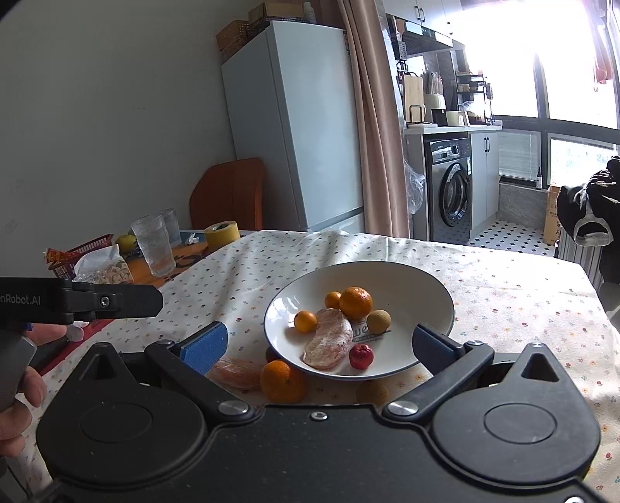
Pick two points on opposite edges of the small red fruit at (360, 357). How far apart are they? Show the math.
Actual size ~ 2.4 cm
Edge pixels: (348, 357), (374, 357)
Apparent size = 374 - 348 = 26 px
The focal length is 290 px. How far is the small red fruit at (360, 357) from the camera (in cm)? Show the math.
Distance from the camera = focal length * actual size / apparent size = 290 * 2.4 / 26 = 26.8 cm
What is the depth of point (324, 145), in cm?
108.9
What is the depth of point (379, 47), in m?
1.038
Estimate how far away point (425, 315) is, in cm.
30.2
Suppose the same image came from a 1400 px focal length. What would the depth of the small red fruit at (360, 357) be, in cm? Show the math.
Distance from the camera = focal length * actual size / apparent size = 1400 * 2.4 / 26 = 129.2 cm
